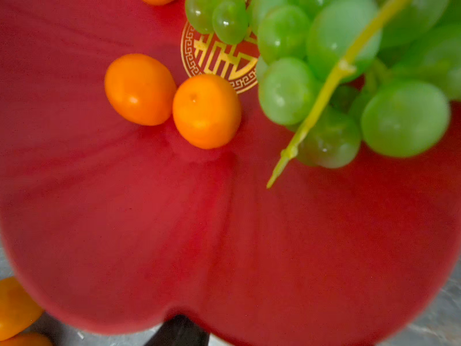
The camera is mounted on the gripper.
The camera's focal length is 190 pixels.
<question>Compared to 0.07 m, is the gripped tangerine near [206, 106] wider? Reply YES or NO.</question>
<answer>NO</answer>
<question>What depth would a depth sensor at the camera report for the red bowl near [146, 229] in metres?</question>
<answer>approximately 0.090 m</answer>
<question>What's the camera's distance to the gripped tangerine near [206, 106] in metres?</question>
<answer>approximately 0.084 m</answer>
